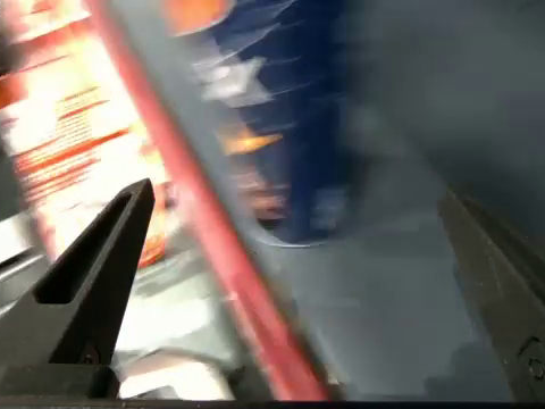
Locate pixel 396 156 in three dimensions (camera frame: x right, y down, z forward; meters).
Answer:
(0.088, -0.034, 0.262)

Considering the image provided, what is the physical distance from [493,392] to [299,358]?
0.310 feet

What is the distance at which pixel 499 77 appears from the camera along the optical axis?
0.950 ft

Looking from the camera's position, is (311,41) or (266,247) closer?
(311,41)

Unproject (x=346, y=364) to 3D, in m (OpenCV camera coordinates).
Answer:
(0.038, 0.082, 0.190)

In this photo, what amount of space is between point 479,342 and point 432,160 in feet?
0.398

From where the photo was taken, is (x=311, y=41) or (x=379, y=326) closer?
(x=311, y=41)

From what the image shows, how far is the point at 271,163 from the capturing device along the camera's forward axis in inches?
6.37

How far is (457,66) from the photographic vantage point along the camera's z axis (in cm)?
30.4

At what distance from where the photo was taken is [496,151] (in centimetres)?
25.3

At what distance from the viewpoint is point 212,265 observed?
252 millimetres

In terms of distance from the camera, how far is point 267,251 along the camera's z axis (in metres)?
0.232

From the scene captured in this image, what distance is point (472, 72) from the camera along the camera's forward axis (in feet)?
0.976

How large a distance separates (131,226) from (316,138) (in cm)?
8.3

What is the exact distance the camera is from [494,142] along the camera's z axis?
10.14 inches

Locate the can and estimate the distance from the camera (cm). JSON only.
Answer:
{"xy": [296, 148], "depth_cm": 15.4}

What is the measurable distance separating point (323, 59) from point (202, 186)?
16.5cm

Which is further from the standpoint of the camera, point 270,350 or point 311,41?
point 270,350
